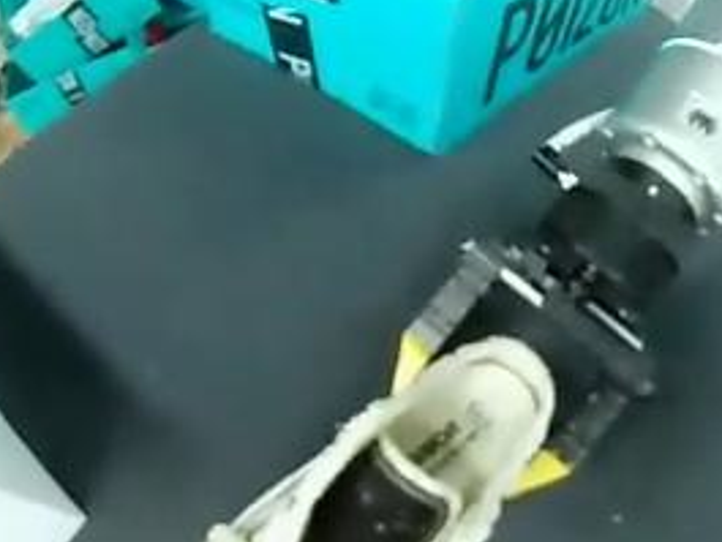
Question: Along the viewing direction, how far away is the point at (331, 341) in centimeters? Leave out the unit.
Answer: 36.7

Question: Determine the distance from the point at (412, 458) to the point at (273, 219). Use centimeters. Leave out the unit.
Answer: 20.3

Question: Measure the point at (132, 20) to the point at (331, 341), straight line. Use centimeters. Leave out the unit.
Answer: 120.8

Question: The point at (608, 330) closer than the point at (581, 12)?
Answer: Yes.

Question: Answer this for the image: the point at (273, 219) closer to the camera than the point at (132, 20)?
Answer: Yes.

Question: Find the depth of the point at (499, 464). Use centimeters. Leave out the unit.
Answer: 28.8

